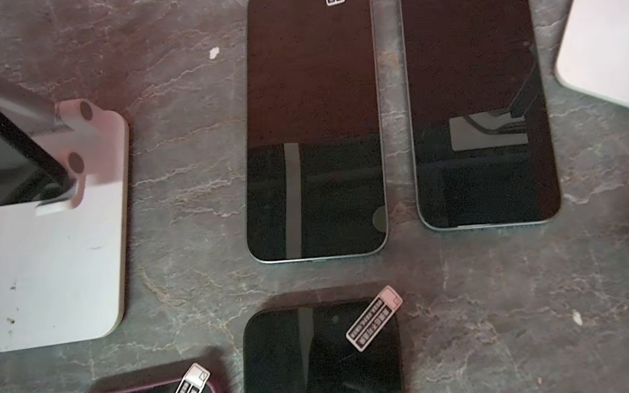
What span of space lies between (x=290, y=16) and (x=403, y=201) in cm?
11.6

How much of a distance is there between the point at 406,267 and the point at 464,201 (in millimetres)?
41

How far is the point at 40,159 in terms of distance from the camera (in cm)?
16.5

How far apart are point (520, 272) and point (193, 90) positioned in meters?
0.197

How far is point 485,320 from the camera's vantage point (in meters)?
0.170

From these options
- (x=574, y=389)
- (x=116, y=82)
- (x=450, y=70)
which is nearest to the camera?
(x=574, y=389)

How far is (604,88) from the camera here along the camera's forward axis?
17.8cm

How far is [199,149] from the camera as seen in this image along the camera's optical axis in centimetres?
22.0

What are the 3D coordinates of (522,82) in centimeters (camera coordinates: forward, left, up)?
(18.6, -10.9, 5.6)

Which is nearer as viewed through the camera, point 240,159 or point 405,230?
point 405,230

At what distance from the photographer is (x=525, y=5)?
0.195 meters

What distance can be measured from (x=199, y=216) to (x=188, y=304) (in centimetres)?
4.2

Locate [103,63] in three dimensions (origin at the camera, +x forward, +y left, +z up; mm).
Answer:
(246, 120, 72)

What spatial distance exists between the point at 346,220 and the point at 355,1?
11.6 centimetres

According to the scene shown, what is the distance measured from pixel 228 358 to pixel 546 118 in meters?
0.191

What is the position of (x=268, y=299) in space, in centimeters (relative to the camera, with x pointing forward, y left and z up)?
(19.3, 2.1, -4.8)

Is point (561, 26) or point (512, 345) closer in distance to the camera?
point (512, 345)

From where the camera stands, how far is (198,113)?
0.226 meters

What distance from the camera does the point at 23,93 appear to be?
195mm

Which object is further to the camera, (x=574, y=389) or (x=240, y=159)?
(x=240, y=159)

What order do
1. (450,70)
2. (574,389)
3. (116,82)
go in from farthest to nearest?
1. (116,82)
2. (450,70)
3. (574,389)

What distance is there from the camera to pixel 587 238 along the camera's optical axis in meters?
0.169

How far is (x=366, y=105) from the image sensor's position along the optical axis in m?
0.200
